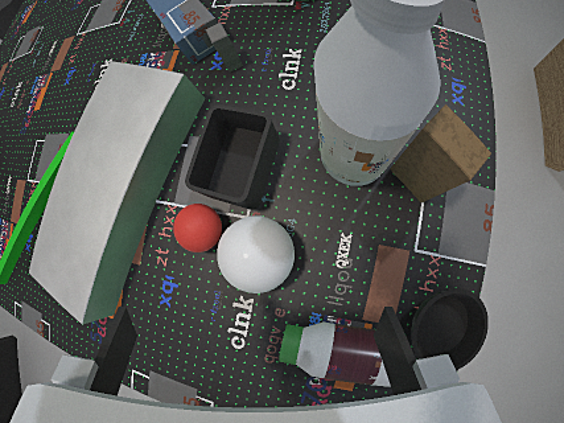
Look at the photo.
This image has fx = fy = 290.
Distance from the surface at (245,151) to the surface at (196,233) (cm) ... 8.5
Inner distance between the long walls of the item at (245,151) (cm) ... 4.5
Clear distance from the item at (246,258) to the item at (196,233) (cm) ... 0.7
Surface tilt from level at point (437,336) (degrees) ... 0
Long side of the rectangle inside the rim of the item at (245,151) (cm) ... 6.4
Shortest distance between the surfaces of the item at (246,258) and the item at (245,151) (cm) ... 1.0
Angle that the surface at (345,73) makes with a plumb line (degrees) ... 24
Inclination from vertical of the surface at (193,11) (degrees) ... 90
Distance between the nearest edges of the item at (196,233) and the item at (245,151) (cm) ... 0.7
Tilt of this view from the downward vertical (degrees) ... 10
